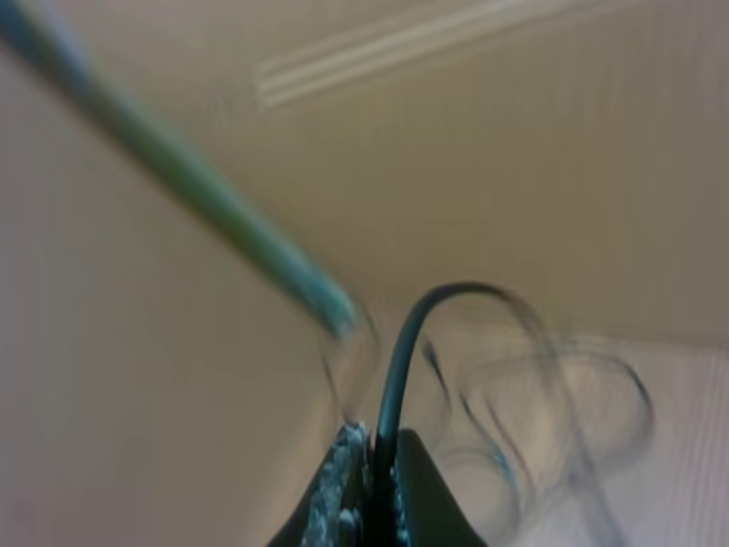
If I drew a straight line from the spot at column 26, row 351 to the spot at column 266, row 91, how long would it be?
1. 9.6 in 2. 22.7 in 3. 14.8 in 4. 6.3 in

3

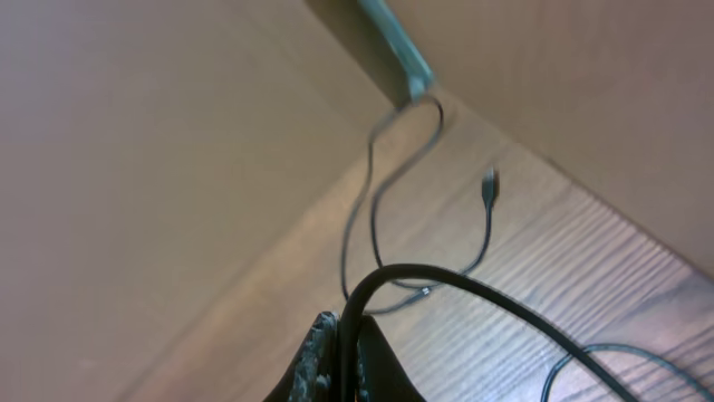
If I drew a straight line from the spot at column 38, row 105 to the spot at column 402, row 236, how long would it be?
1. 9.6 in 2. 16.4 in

2

